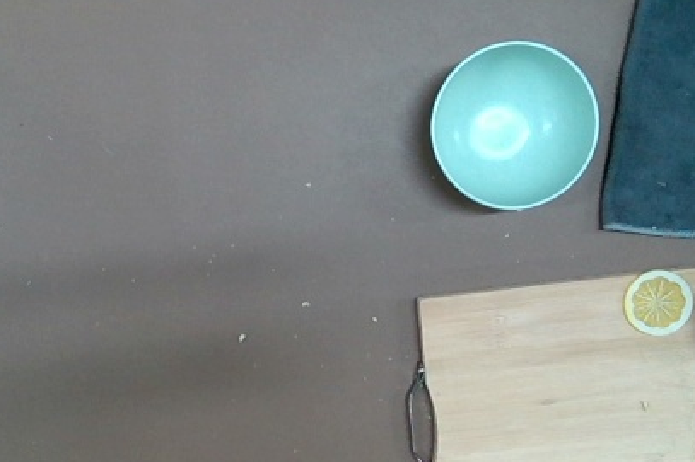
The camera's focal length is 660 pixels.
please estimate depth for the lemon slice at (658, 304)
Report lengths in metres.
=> Somewhere near 0.574 metres.
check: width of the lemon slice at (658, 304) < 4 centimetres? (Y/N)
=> N
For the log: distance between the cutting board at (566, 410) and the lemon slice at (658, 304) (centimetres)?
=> About 12.3 centimetres apart.
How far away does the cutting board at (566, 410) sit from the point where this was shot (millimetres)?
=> It's 591 millimetres away.
